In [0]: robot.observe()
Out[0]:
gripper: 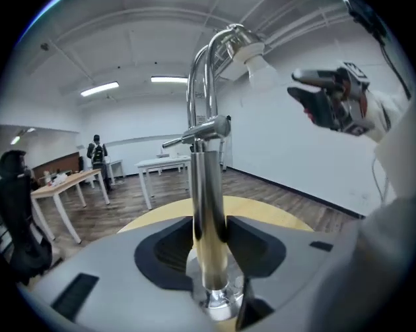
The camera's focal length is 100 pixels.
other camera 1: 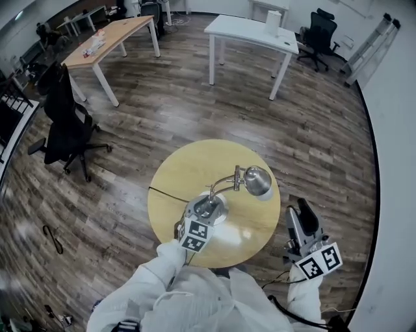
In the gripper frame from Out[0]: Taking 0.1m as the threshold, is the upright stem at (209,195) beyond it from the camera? no
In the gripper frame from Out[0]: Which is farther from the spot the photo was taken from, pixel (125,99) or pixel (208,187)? pixel (125,99)
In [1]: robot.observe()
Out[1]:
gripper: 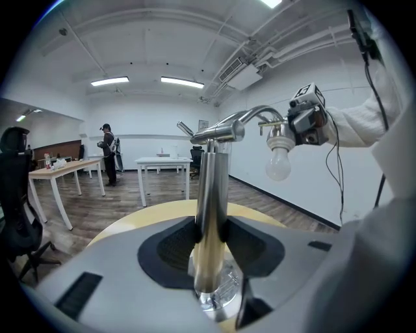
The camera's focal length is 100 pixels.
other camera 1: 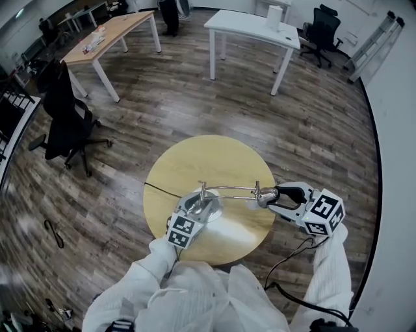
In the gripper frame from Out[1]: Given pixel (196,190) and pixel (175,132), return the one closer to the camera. pixel (196,190)
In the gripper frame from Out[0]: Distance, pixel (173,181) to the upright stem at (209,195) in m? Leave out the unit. 2.9
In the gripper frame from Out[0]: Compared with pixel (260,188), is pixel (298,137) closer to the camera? yes
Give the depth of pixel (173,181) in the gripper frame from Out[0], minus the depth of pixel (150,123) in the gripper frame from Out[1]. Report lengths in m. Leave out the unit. -0.6
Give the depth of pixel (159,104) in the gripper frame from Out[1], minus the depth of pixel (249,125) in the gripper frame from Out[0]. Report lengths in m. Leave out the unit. 0.8
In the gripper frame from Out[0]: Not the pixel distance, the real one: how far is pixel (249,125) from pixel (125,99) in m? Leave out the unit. 4.7
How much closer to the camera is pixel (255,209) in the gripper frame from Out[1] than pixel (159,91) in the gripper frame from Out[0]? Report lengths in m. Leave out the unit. 1.5
